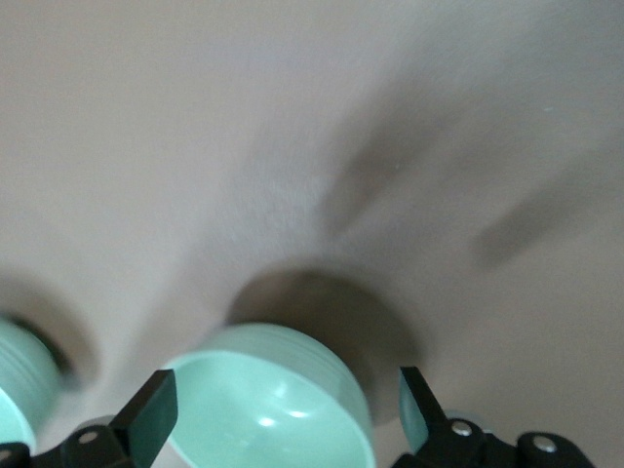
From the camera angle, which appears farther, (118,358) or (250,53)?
(118,358)

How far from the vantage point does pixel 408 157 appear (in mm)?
181

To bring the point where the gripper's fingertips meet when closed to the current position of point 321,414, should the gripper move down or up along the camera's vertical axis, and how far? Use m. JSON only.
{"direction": "down", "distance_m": 0.059}

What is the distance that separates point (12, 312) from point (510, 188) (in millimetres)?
400

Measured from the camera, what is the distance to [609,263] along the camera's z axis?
17.7cm

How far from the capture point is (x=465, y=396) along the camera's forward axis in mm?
233

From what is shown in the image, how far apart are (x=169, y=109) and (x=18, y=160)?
131 millimetres

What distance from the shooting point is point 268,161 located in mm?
202

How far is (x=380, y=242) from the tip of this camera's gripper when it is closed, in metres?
0.083

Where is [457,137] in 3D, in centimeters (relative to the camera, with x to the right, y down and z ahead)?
(6.5, -4.5, 17.1)

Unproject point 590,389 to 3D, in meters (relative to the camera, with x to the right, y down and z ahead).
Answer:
(0.154, 0.086, 0.208)

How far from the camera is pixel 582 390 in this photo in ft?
0.687

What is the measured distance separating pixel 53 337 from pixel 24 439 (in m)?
0.078

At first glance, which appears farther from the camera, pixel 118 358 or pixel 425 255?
pixel 118 358

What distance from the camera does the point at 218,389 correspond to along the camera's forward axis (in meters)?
0.245

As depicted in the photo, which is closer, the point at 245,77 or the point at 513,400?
the point at 245,77

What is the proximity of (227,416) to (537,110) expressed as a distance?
0.811 ft

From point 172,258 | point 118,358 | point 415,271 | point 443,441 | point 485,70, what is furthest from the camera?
point 118,358

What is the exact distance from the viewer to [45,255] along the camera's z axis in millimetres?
287

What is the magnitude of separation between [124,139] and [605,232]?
0.845 feet

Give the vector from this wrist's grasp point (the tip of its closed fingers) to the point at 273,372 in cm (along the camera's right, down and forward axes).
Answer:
(-1.6, 3.1, 8.5)

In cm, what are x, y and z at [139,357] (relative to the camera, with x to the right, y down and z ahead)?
(-14.3, 10.0, 30.8)

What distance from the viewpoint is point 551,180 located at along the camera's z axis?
0.168 m

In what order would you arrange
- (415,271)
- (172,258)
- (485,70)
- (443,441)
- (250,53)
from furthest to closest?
(172,258) > (415,271) > (250,53) > (485,70) > (443,441)

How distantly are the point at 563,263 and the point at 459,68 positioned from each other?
10.6cm

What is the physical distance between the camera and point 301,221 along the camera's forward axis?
213 mm

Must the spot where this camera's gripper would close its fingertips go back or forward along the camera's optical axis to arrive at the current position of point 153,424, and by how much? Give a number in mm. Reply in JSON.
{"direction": "back", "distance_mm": 37}
